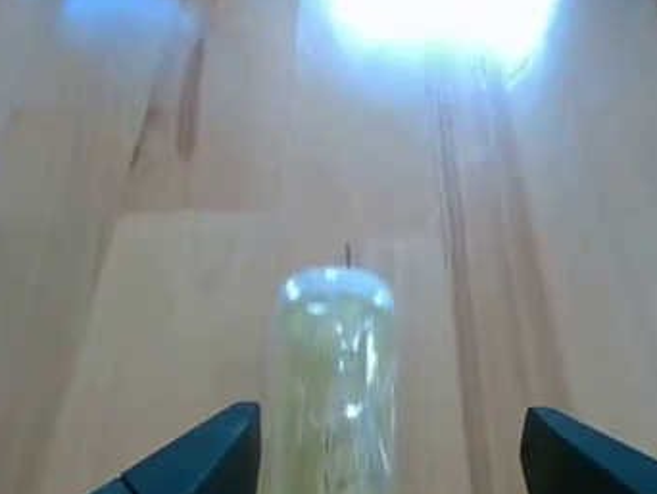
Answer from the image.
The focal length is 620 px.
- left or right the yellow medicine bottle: left
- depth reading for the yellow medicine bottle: 5.2 inches
